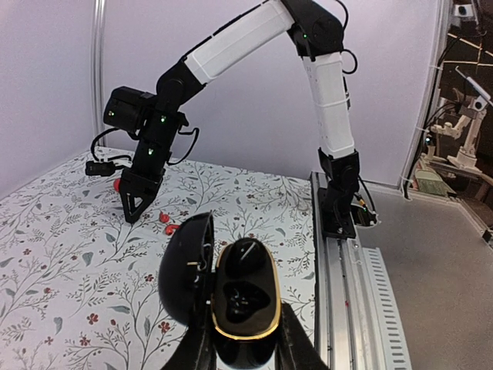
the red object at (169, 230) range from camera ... 44.7 centimetres.
